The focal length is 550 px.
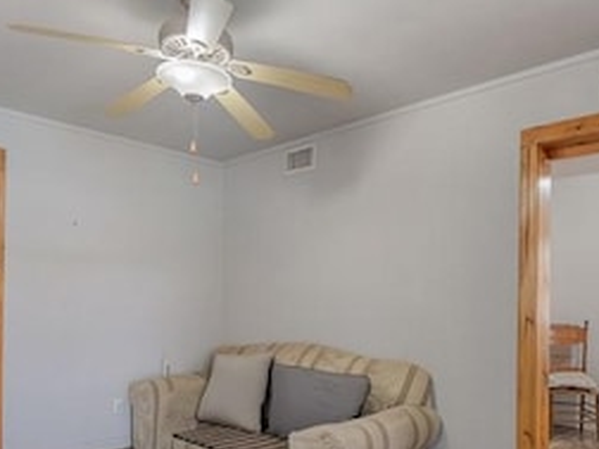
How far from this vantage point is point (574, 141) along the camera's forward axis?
9.45 ft

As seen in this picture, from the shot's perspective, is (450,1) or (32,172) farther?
(32,172)

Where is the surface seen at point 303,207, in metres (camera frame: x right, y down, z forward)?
(0.05, -0.08, 4.35)

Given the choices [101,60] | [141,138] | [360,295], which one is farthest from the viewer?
[141,138]

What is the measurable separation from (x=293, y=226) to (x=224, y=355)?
1142mm

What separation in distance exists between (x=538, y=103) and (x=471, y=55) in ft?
1.53

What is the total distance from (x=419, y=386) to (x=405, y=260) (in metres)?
0.81

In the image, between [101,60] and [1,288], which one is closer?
[101,60]

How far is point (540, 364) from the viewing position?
2.81 m

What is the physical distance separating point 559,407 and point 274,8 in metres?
4.52

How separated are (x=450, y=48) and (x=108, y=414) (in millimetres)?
3540

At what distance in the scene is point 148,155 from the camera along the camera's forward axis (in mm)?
4726

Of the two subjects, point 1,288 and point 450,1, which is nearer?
point 450,1

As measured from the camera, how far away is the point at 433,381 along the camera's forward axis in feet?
10.7

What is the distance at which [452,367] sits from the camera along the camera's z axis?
3.18m

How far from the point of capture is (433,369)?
328 cm

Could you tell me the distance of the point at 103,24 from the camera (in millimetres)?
2735

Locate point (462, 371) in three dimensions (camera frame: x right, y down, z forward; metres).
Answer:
(0.98, 0.90, 3.13)

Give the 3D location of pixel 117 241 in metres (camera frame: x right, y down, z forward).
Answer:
(-1.41, 0.19, 4.49)

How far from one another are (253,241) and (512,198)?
2.36m

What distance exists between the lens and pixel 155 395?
159 inches

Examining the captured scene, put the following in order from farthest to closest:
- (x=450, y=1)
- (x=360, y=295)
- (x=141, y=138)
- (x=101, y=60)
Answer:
(x=141, y=138) > (x=360, y=295) > (x=101, y=60) > (x=450, y=1)

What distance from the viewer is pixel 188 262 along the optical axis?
16.0 ft
